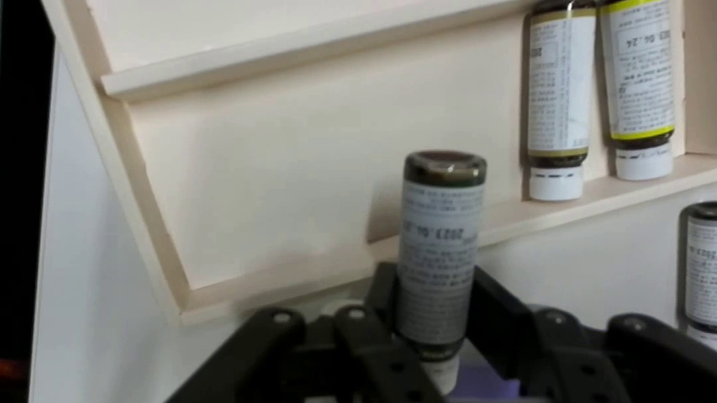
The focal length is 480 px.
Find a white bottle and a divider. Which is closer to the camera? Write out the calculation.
White bottle: at (441, 260), depth ≈ 14.1 cm
Divider: at (313, 49), depth ≈ 17.5 cm
Depths: 14.1 < 17.5
Answer: white bottle
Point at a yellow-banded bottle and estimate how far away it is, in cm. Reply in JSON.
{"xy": [640, 80], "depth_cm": 19.8}
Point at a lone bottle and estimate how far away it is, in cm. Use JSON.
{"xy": [716, 268], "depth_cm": 23.5}
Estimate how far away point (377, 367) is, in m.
0.096
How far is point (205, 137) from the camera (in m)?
0.195
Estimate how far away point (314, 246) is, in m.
0.215
